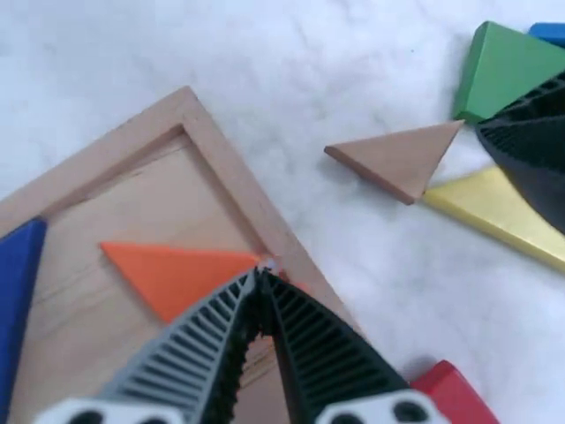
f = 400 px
### Using depth, how far is the tray at 227,170 from point 220,365 in m? Number only.
0.061

### Using depth, how far is point 56,385 from point 523,360 in m? Number only.
0.154

### Using depth, how far is point 139,291 from point 312,158 in m? Number only.
0.072

### Using depth, how far is point 477,215 from point 208,39 in m? Number only.
0.108

### Compare the depth of point 56,385 and point 220,365. Which is farther?
point 56,385

### Depth of the tray at 227,170 from the viewer in m? Number only.
0.127

### What is the distance between the camera and point 312,158 in m? Number only.
0.137

